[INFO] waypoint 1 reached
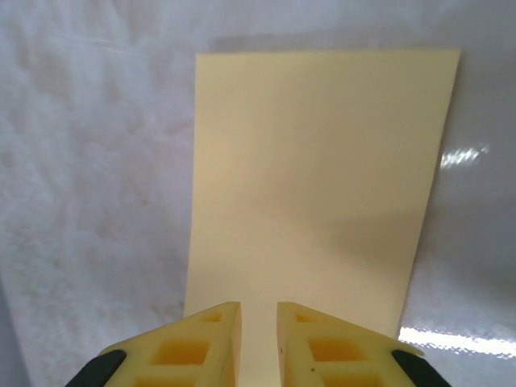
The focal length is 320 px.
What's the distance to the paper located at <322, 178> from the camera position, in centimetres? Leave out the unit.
12.0
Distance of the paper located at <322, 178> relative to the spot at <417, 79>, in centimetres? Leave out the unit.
4.5
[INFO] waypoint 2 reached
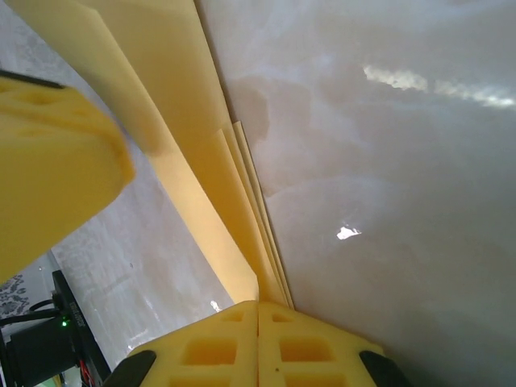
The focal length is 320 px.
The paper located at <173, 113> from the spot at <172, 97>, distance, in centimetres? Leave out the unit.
0.4
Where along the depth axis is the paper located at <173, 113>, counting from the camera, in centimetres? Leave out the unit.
7.9
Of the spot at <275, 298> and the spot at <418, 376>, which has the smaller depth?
spot at <418, 376>
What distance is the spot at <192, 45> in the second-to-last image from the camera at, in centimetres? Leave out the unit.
14.7
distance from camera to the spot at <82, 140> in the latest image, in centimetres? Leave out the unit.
6.7
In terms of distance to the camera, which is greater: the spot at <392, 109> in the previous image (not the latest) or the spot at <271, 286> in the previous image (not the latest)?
spot at <271, 286> in the previous image (not the latest)
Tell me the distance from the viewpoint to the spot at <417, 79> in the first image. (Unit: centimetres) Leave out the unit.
9.5
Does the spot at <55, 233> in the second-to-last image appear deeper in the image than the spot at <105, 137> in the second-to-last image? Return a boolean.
true
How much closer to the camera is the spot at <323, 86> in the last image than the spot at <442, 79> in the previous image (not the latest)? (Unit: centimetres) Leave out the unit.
2.6
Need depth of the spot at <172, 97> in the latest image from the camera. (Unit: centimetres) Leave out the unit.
7.8
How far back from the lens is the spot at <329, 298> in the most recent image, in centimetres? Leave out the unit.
7.5
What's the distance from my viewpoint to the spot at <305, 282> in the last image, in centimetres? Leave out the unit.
8.0
